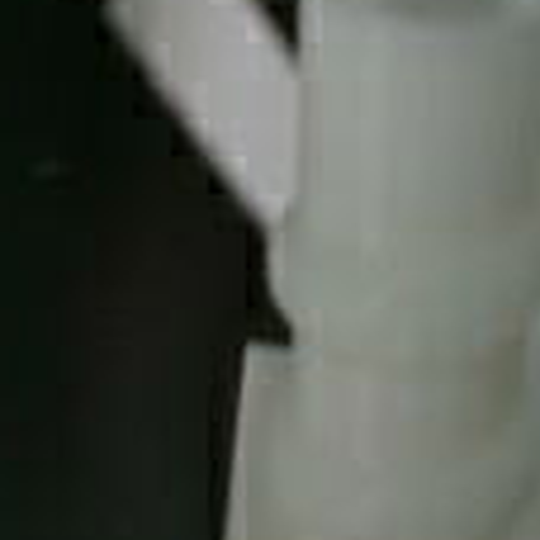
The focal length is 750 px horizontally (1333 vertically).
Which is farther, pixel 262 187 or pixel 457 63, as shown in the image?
pixel 262 187

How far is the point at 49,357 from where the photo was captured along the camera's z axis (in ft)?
0.335

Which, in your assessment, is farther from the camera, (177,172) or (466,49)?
(177,172)

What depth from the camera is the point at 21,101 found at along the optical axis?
0.313 ft

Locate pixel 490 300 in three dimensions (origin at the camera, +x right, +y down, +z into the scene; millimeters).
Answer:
(18, 1, 61)

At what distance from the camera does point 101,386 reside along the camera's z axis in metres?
0.102

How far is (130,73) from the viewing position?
0.307 feet

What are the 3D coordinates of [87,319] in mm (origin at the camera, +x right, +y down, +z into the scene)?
(-24, 4, 101)

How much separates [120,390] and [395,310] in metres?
0.052

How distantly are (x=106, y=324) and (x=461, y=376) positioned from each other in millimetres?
54

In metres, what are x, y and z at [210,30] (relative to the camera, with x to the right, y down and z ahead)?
(-0.007, -0.016, 0.092)

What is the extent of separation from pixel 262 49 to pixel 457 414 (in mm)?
40

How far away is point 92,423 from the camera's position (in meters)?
0.104

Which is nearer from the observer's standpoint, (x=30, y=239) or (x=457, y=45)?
(x=457, y=45)

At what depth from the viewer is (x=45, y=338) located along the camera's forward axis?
102 mm

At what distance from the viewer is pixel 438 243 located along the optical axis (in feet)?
0.197

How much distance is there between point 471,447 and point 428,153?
0.015 meters

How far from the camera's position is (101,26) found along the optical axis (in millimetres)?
93

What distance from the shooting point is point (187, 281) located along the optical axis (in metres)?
0.099
